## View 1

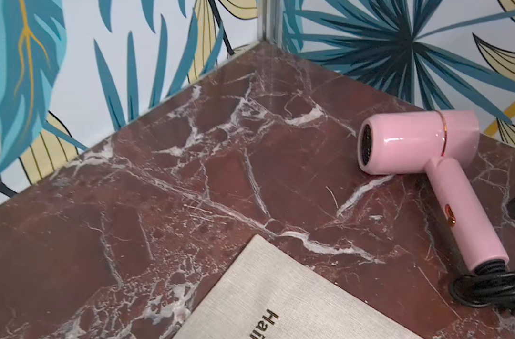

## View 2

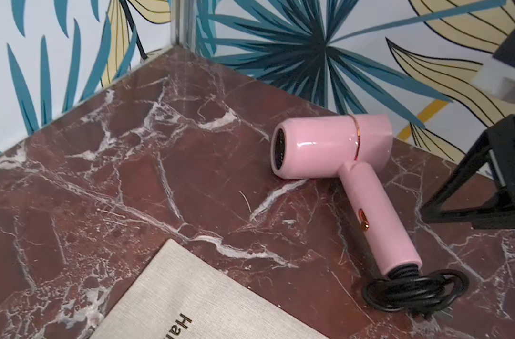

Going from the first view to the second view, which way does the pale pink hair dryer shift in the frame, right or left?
left
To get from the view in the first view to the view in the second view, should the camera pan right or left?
right
